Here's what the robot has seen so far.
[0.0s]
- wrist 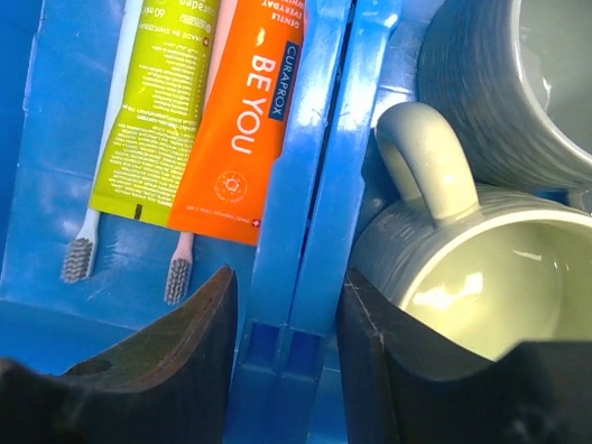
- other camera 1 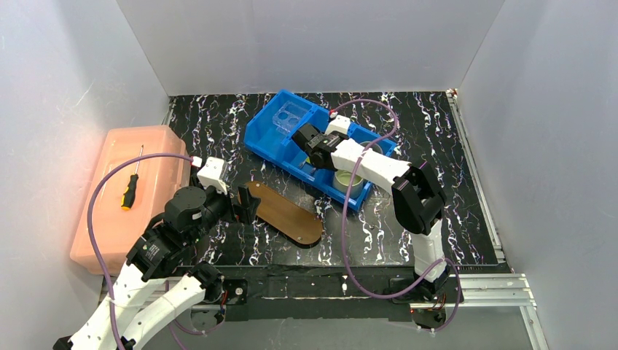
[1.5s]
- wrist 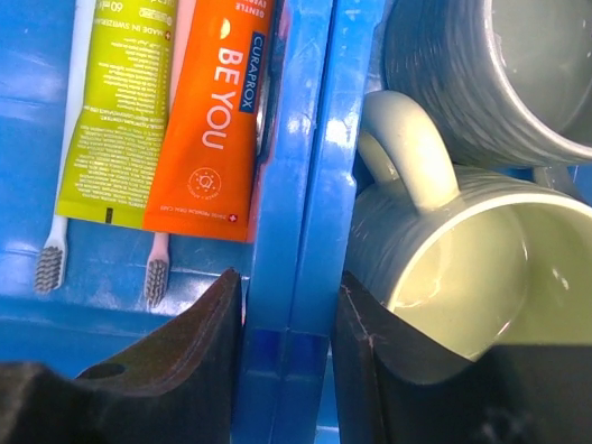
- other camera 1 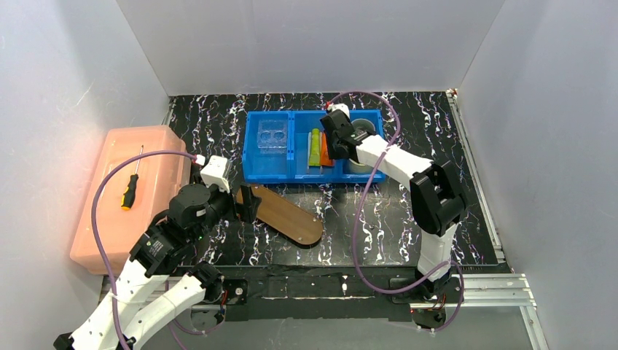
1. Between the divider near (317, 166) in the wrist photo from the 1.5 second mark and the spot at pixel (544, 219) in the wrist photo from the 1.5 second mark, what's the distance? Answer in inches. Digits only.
4.8
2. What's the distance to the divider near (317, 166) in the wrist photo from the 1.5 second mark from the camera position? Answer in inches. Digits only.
4.6
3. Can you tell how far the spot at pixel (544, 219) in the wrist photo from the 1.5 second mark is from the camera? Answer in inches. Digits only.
7.7
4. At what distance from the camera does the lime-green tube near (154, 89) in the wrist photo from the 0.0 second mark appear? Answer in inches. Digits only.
8.0
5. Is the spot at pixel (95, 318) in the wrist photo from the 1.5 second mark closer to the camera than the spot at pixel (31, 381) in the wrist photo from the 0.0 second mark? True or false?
false
